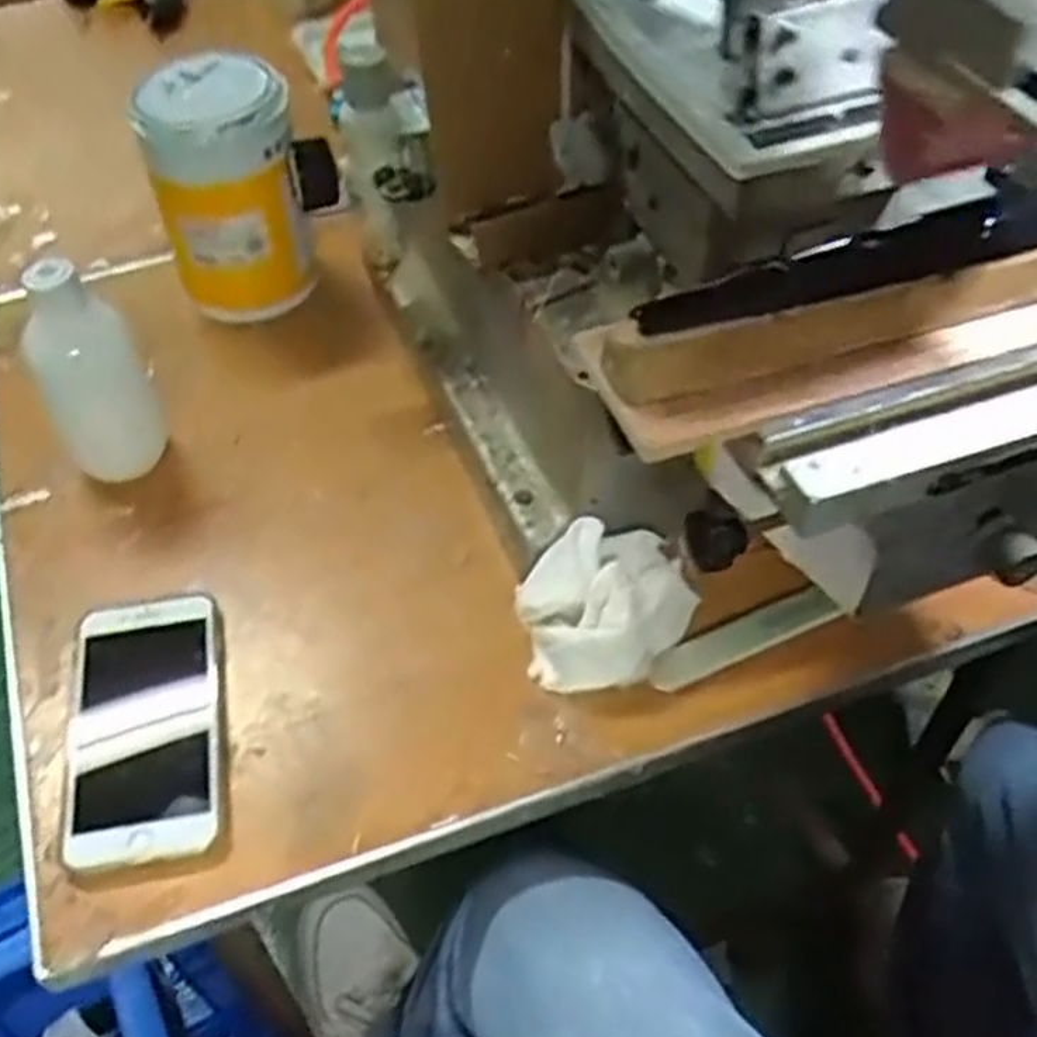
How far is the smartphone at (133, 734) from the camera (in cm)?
55.0
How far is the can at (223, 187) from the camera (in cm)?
74.1
